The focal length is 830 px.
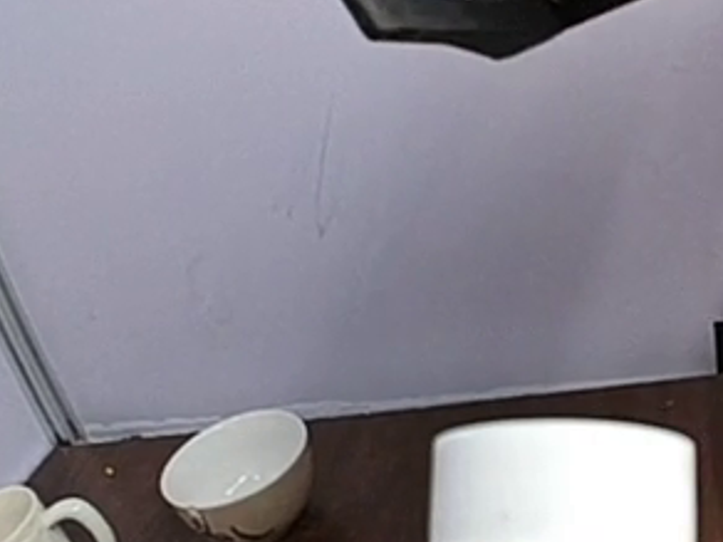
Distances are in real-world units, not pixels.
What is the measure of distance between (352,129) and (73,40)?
281 mm

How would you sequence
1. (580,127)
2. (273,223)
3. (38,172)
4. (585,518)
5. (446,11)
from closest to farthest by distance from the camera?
1. (585,518)
2. (446,11)
3. (580,127)
4. (273,223)
5. (38,172)

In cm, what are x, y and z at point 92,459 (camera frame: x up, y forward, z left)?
(-17.9, 80.5, 27.7)

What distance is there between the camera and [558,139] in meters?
0.639

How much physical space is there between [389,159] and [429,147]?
35 millimetres

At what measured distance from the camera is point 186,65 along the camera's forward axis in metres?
0.707

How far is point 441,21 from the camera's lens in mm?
173

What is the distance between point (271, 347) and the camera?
802 millimetres

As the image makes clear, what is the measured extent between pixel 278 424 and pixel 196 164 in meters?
0.256

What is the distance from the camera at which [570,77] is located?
2.025ft

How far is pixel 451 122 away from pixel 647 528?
23.96 inches

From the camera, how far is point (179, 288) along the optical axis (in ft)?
2.635

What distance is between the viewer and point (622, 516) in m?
0.069

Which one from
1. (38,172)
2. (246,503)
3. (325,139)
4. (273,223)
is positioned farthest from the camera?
(38,172)

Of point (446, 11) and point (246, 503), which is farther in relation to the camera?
point (246, 503)

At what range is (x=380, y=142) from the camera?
0.685 metres

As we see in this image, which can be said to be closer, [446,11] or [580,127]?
[446,11]

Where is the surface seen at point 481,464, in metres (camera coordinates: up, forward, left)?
(-0.018, 0.074, -0.011)

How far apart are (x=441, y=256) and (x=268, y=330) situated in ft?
0.621

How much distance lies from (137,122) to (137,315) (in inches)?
7.86

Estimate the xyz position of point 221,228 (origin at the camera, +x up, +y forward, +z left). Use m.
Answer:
(0.040, 0.762, 0.128)

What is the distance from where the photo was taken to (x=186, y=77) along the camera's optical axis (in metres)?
0.711

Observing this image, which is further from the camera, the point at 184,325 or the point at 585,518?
the point at 184,325
